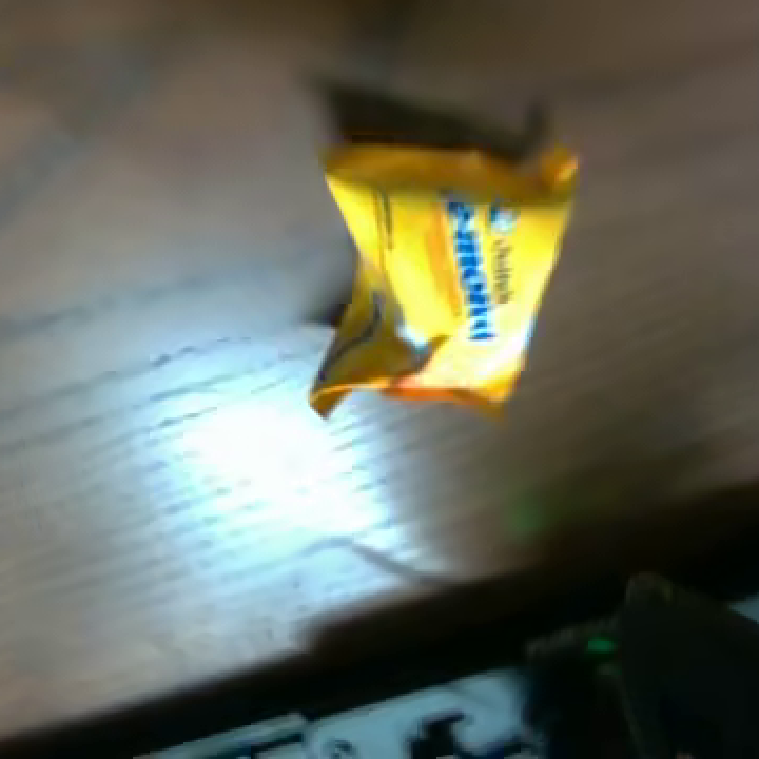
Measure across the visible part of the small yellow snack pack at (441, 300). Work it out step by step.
True size ≈ 6.2 cm
Edges: (435, 400), (452, 148)
Apparent size = √((452 − 435)² + (400 − 148)²) = 253 px
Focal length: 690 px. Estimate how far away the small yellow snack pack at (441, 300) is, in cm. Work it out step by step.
Distance from the camera = focal length × true size / apparent size = 690 × 6.2 / 253 = 16.9 cm
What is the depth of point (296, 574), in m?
0.230
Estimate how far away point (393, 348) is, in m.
0.167
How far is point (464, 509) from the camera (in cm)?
22.2
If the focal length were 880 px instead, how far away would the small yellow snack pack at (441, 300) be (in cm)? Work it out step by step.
Distance from the camera = focal length × true size / apparent size = 880 × 6.2 / 253 = 21.6 cm
